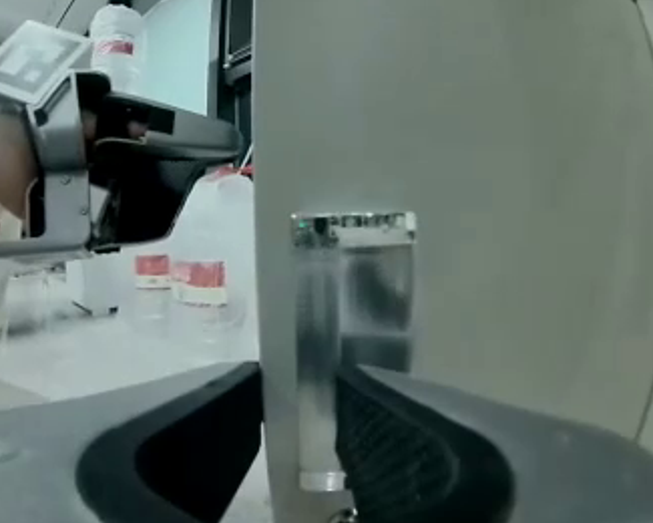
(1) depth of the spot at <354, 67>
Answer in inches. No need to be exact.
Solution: approx. 4 inches
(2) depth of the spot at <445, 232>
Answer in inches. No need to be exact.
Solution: approx. 5 inches
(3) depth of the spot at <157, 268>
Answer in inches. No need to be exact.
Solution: approx. 30 inches
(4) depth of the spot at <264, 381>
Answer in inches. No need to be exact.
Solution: approx. 5 inches
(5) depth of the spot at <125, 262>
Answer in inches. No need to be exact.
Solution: approx. 31 inches
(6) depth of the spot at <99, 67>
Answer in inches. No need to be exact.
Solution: approx. 35 inches
